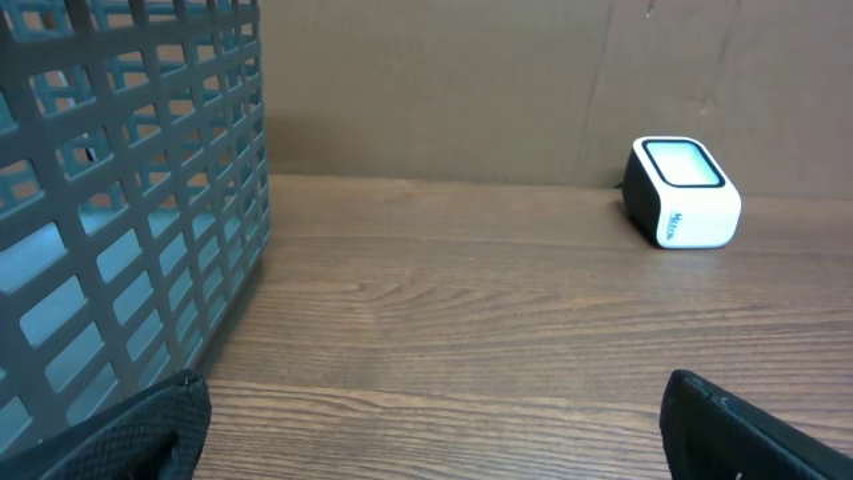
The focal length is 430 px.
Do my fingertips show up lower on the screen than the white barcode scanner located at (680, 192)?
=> Yes.
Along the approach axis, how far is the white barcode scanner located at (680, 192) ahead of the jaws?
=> Roughly 35 centimeters.
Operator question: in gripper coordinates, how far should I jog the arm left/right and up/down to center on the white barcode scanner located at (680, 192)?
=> Move the gripper 26 centimeters right and 8 centimeters down.
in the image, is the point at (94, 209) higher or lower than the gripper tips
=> In the image, the point at (94, 209) appears higher than the gripper tips.
